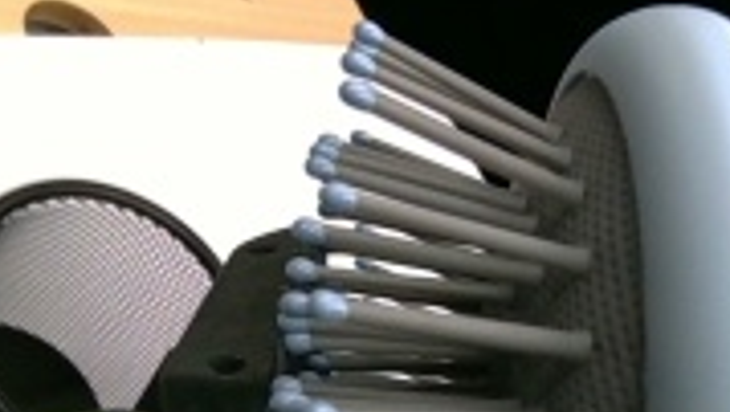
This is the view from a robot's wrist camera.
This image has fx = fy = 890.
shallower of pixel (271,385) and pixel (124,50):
pixel (271,385)
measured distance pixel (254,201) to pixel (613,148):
38.1 cm
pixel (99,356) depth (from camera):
32.4 cm
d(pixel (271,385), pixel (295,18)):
54.0 cm
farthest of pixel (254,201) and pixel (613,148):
pixel (254,201)
